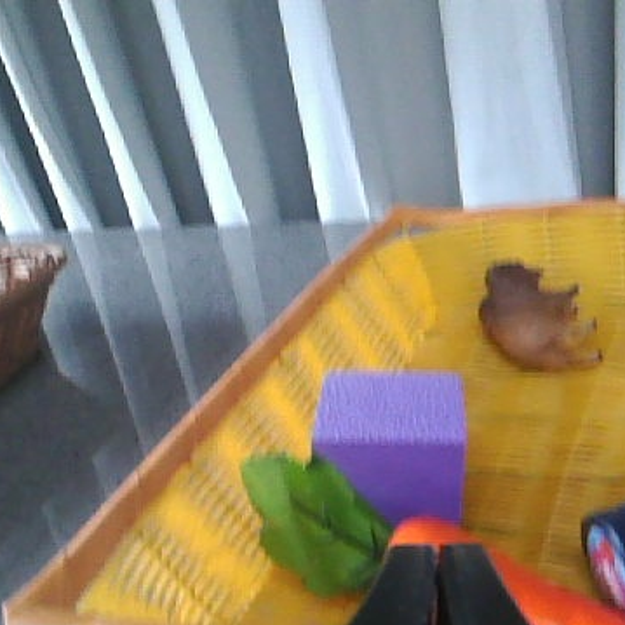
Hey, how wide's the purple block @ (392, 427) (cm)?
Roughly 5.9 centimetres.
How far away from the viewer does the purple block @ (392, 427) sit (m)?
The purple block @ (392, 427) sits about 0.339 metres away.
